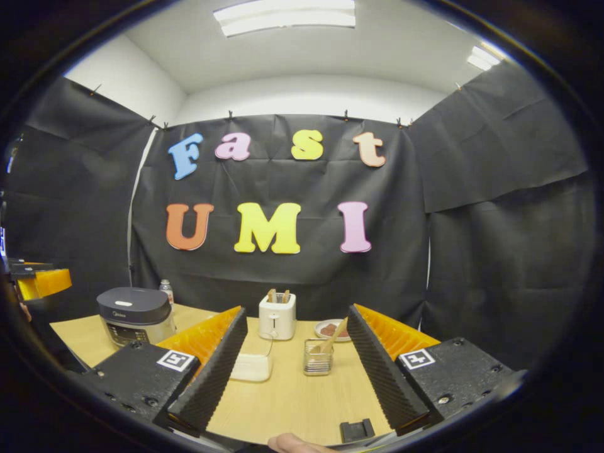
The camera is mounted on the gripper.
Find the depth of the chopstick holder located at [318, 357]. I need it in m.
Approximately 0.401m
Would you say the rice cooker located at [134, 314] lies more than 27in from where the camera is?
Nope
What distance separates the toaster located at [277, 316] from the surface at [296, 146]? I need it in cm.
Approximately 108.5cm
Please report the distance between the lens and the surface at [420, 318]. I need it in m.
Approximately 0.937m
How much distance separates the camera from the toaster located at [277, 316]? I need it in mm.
Approximately 622mm
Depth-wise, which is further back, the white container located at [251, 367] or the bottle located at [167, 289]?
The bottle
